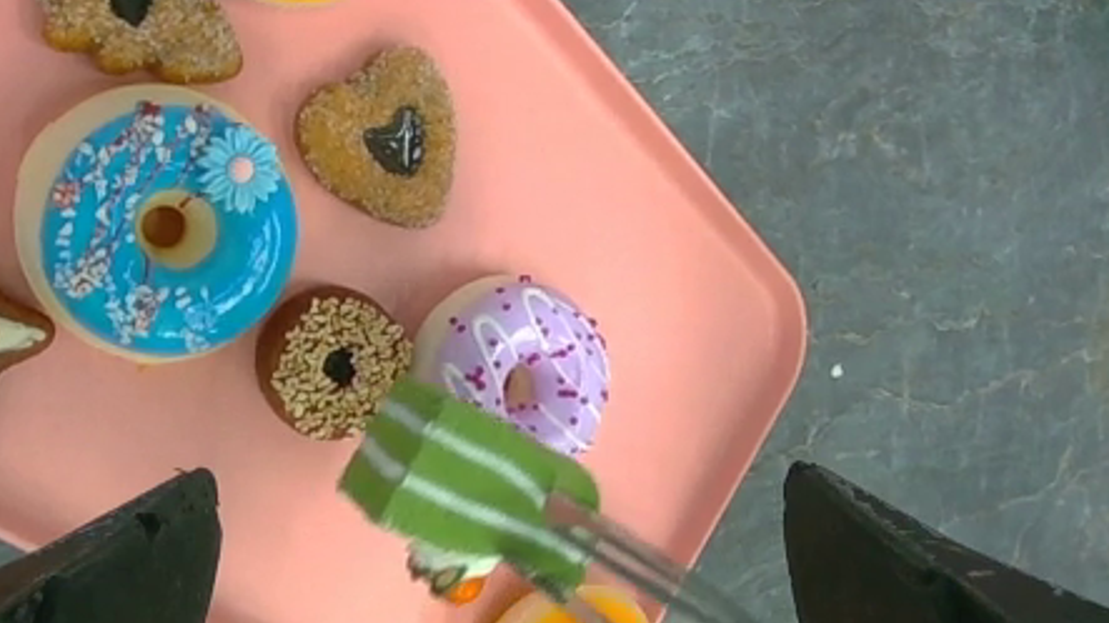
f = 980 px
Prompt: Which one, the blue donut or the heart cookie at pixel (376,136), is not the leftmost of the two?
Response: The heart cookie.

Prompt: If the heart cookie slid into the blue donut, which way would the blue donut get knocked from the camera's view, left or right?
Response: Left.

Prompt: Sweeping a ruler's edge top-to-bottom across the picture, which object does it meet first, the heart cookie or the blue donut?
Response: The heart cookie.

